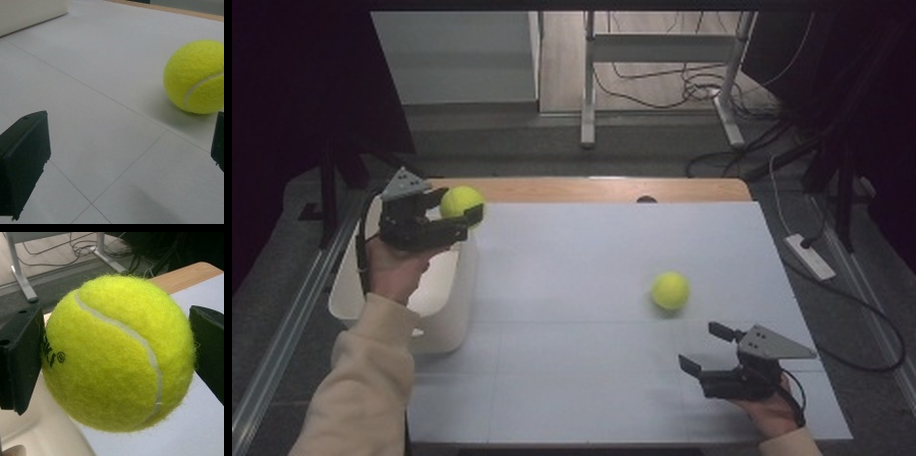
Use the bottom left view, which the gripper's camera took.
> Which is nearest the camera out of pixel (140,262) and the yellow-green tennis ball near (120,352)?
yellow-green tennis ball near (120,352)
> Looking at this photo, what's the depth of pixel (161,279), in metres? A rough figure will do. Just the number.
0.61
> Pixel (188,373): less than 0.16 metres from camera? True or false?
True.
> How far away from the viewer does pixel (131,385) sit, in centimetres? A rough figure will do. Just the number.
8
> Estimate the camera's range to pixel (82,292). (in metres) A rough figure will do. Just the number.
0.09
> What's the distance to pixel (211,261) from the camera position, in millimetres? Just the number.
1419
